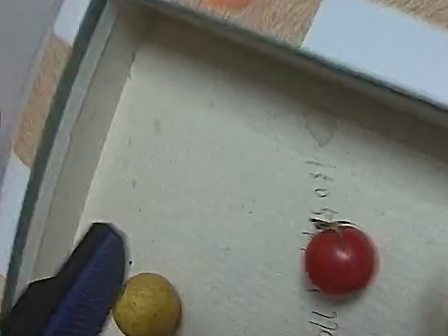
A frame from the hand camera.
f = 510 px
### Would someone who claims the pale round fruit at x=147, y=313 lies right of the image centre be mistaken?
yes

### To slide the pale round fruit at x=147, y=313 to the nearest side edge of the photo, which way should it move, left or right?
left

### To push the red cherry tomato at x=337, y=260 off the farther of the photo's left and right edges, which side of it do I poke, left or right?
right

